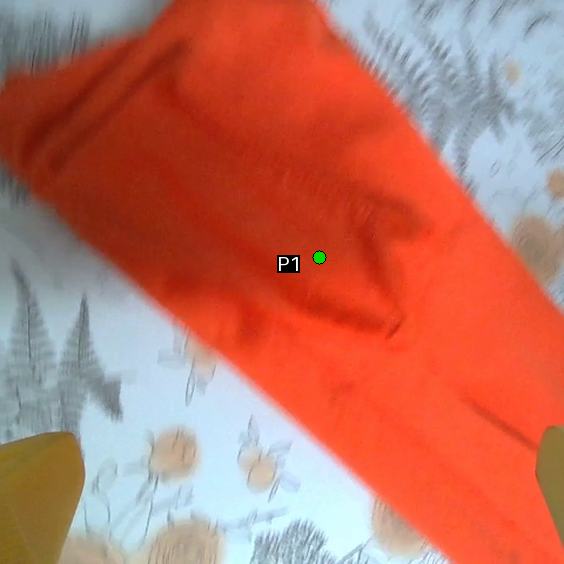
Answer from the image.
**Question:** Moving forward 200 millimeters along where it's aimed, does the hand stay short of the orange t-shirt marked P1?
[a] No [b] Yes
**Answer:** [a]

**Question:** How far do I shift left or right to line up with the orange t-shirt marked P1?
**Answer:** Right by 7 millimeters

